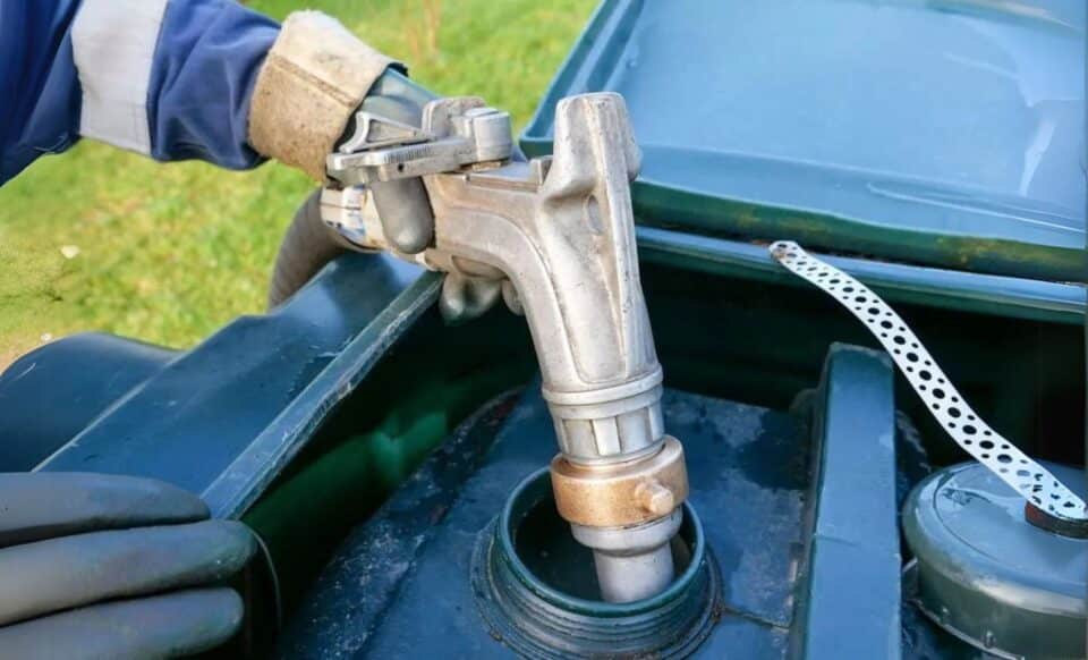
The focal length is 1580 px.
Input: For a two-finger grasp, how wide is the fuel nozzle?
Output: 9.3 centimetres
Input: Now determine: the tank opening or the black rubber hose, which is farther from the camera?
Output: the black rubber hose
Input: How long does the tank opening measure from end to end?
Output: 9.3 centimetres
